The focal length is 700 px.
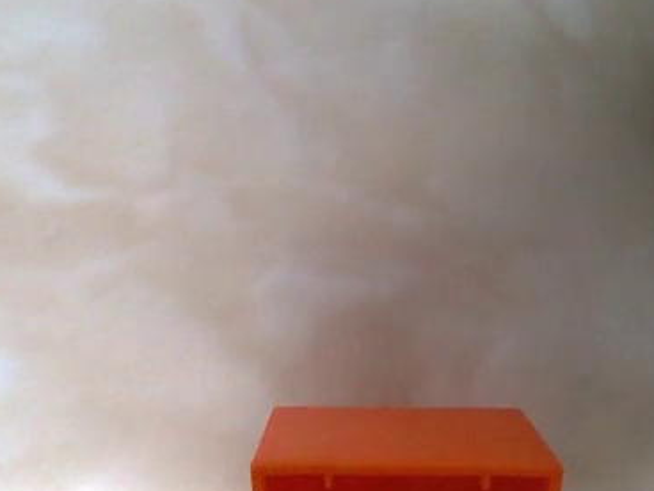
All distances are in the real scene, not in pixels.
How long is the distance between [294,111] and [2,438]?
7.1cm

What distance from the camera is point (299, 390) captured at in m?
0.112

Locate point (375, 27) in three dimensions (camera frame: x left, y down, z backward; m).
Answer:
(-0.008, -0.033, -0.109)

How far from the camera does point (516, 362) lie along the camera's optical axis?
11.0 cm

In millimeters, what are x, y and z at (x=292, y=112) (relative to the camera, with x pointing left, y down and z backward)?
(5, -20, -110)

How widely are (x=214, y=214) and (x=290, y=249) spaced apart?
0.043ft

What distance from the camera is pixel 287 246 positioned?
0.111 m

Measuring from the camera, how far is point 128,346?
113 mm

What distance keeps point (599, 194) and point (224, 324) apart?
63 mm

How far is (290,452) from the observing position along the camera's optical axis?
2.89 inches

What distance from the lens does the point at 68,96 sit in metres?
0.112

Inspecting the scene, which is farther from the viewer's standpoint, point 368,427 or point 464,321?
point 464,321

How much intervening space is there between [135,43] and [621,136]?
77 mm

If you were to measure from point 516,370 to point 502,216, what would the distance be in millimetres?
25

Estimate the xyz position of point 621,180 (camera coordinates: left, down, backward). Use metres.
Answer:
(-0.046, -0.010, -0.108)

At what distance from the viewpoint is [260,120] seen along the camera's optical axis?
11.1 centimetres

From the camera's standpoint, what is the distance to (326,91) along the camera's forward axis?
4.33 inches

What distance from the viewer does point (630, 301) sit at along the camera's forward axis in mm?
109

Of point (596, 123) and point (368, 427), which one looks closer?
point (368, 427)

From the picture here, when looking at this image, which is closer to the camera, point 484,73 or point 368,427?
point 368,427

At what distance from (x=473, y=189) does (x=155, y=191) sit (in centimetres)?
5.0
